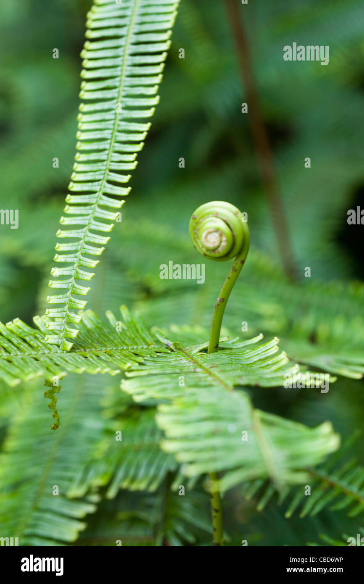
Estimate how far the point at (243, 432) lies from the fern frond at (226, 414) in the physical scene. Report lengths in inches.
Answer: 0.4 in
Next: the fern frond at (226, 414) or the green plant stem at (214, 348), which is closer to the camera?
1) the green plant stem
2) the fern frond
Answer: 2
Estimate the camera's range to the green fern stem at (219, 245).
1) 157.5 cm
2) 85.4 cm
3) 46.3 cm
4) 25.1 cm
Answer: 4
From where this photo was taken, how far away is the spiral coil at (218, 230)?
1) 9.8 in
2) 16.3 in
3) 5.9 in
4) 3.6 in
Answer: 1
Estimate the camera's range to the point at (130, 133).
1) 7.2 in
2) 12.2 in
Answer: 2
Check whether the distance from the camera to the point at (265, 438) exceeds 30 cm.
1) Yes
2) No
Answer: 2
